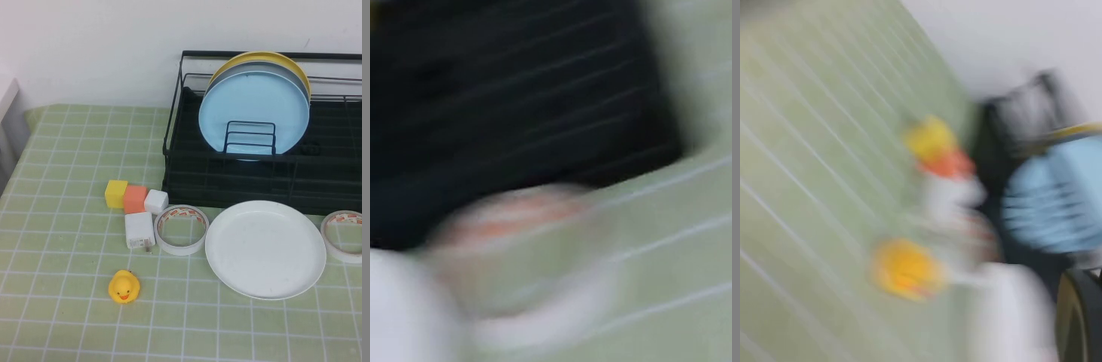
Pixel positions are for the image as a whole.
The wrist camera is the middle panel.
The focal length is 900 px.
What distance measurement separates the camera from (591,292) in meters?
0.41

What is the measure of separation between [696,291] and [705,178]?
69 millimetres

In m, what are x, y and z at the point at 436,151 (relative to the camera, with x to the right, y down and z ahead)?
(-0.064, -0.017, 0.505)

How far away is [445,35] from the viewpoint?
59.0 centimetres

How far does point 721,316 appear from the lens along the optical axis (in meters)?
0.39

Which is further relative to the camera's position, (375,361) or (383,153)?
(383,153)

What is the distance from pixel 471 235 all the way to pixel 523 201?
3.3cm

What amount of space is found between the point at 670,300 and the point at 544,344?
0.06 meters

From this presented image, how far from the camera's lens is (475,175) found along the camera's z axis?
1.556 ft

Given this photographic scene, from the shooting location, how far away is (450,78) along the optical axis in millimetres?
561

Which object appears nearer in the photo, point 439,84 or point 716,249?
point 716,249

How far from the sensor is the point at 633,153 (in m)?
0.47

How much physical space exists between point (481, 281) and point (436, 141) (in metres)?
0.10

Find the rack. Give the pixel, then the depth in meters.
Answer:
[500, 109], 0.510 meters

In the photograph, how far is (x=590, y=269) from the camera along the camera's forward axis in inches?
16.09

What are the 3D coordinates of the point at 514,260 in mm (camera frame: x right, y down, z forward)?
(-18, 40, 452)

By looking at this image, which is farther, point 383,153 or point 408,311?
point 383,153

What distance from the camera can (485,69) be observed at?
554 mm
